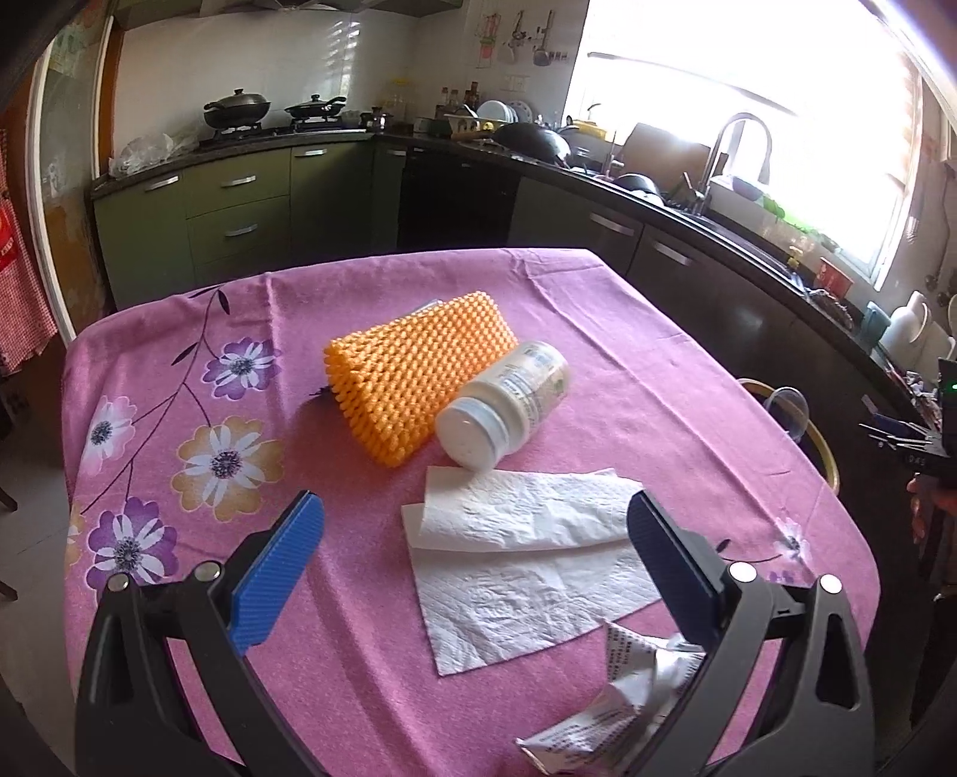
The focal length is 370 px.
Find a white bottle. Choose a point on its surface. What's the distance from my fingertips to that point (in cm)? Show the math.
Where the fingertips would meet: at (473, 489), depth ~ 13.1 cm
White bottle: at (500, 408), depth ~ 18.1 cm
Ahead = object depth - fingertip depth = 18.1 - 13.1 = 5.0 cm
Right of the fingertips ~ 1.3 cm
Down from the fingertips ~ -2.7 cm
Straight-line distance = sqrt(ahead**2 + right**2 + down**2) = sqrt(5.0**2 + 1.3**2 + (-2.7)**2) = 5.8 cm
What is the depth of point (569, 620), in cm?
14.2
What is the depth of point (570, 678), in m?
0.120
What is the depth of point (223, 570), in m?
0.063
